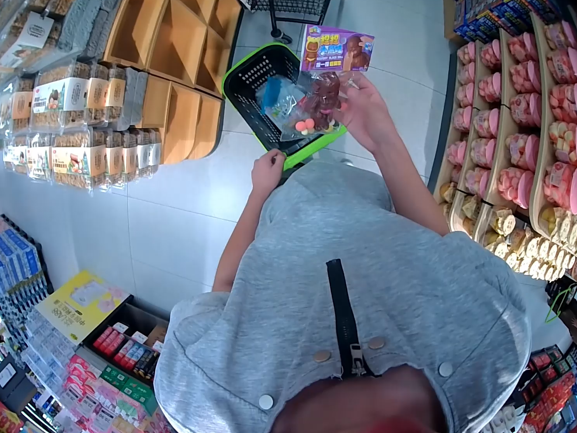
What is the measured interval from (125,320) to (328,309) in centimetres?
217.6

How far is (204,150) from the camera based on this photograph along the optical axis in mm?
1348

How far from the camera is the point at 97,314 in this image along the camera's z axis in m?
1.410

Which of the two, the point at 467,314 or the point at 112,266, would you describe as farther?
the point at 112,266

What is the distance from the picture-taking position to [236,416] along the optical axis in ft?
0.509

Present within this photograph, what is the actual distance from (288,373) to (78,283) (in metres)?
2.667

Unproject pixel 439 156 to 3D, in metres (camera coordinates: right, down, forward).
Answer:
(0.974, -0.391, 1.283)

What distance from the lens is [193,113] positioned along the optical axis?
102.3 centimetres

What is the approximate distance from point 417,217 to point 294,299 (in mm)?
242

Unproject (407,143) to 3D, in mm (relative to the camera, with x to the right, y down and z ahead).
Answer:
(764, -468, 1341)

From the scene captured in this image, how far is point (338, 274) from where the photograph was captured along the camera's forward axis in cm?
25.3

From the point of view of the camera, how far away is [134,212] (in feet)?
5.363

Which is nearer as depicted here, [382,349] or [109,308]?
[382,349]

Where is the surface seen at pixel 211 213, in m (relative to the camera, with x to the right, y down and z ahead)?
(-0.513, -0.023, 1.548)

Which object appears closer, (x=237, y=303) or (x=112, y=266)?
(x=237, y=303)

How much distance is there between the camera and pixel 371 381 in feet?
0.521

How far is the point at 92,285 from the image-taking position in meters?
1.685

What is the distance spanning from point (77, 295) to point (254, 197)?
2279 mm

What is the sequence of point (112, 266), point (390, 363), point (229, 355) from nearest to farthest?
point (390, 363) < point (229, 355) < point (112, 266)

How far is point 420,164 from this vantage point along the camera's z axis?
4.345ft

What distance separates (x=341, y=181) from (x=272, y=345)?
1.161 ft

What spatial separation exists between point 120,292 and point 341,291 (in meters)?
2.405

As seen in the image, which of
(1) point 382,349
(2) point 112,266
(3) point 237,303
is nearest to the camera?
(1) point 382,349
